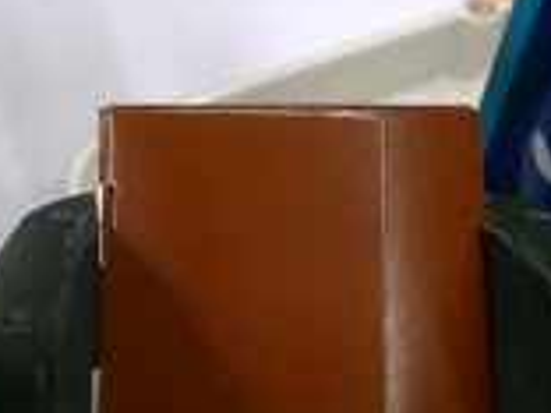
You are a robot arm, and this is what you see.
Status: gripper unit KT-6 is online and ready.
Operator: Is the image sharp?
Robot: No, the image is rather soft and blurry.
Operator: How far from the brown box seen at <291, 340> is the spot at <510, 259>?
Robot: 2.7 cm
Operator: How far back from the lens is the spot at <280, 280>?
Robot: 9.2 cm
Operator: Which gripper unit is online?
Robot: Gripper unit KT-6 is online.
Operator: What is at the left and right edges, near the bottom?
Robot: dark gripper fingers
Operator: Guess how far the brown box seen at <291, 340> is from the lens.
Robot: 9.2 cm
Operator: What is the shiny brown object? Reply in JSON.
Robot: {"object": "box"}
